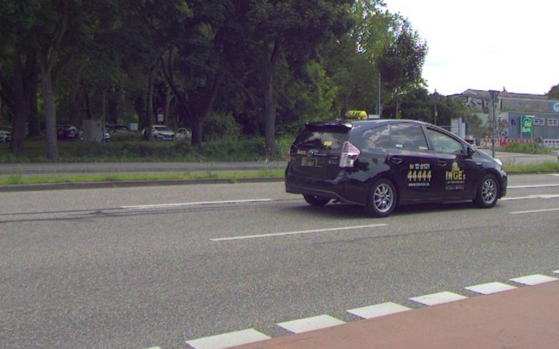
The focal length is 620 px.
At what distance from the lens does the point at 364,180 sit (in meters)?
10.0

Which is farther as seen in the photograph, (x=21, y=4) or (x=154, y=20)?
(x=154, y=20)

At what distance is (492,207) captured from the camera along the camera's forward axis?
36.6ft

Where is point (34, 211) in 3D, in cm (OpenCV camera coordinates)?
(-362, 53, 906)

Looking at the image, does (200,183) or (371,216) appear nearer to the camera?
(371,216)

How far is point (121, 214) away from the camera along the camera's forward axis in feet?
30.1

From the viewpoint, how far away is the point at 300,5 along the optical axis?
2880 centimetres

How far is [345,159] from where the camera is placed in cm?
986

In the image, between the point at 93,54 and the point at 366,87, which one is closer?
the point at 93,54

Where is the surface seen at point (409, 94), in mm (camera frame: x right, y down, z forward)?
(15354, -9151, 74204)

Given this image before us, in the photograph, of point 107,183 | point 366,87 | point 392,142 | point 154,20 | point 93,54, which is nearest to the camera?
point 392,142

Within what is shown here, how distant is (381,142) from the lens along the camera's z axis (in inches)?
404

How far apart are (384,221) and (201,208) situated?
2902 mm

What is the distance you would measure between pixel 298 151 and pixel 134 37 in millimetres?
17847

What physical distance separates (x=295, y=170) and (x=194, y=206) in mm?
1738

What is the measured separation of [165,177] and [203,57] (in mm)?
14739

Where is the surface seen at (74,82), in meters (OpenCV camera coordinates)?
(-22.08, -9.48, 65.17)

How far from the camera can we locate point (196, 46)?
1031 inches

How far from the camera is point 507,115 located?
6307 centimetres

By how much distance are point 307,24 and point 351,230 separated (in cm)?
1849

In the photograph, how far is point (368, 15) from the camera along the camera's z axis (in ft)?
238

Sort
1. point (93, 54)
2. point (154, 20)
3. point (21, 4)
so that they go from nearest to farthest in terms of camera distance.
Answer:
point (21, 4) → point (93, 54) → point (154, 20)

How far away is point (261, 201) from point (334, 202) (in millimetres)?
1278
